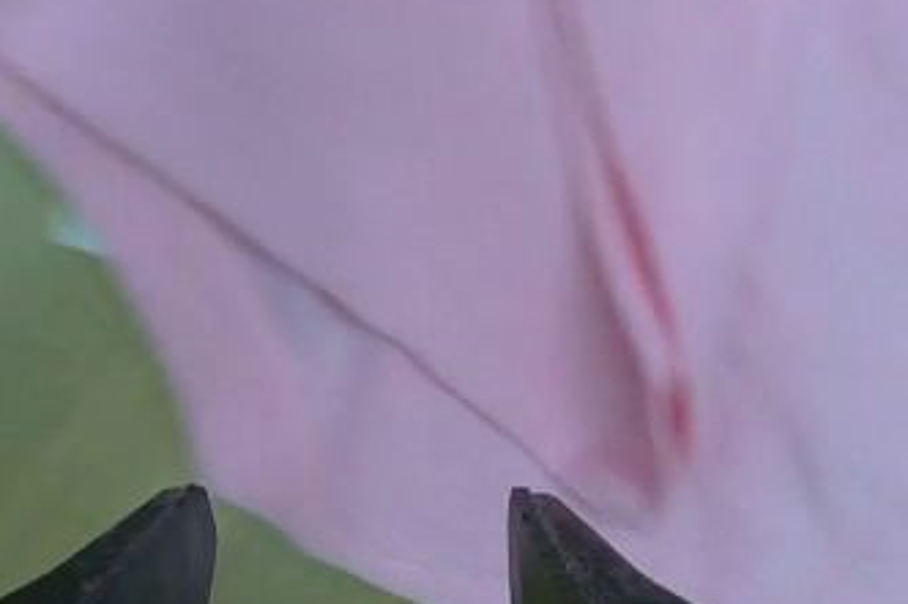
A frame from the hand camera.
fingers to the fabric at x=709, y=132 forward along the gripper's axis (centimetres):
9.9
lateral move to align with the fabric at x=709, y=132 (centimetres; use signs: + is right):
+7.0
